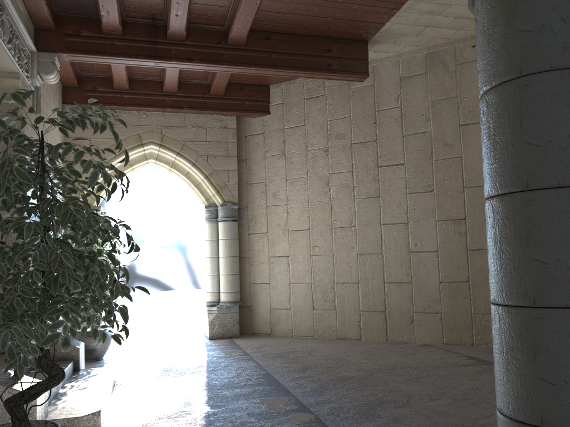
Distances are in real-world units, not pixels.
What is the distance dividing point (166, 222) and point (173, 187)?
585 mm

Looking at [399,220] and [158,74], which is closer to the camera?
[399,220]

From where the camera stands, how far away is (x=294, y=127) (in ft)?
21.0

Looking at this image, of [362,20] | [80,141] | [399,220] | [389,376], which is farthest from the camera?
[80,141]

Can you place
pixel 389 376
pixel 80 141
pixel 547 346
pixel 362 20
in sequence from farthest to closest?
pixel 80 141 > pixel 362 20 > pixel 389 376 > pixel 547 346

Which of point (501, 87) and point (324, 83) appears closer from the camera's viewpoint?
point (501, 87)

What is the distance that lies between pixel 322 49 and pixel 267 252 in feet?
8.63

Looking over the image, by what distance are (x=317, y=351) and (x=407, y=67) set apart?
3378 millimetres

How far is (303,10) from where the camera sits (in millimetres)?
4679

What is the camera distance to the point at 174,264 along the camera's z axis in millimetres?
8084

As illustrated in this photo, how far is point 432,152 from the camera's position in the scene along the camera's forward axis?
5.51 m

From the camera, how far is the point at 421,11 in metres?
4.79

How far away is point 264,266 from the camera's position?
6545 mm

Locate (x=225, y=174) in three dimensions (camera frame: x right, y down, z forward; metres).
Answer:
(-0.79, -0.81, 6.51)

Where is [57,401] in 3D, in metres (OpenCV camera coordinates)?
(-1.42, 1.03, 3.08)

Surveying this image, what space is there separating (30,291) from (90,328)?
3646mm

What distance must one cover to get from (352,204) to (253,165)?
1549 millimetres

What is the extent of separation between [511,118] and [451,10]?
4.41m

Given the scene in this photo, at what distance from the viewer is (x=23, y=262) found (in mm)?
1777

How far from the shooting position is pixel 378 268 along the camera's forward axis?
5.78 meters

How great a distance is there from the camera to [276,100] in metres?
6.54

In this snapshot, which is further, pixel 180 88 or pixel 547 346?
pixel 180 88

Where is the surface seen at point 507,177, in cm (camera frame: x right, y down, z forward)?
(46, -12, 102)
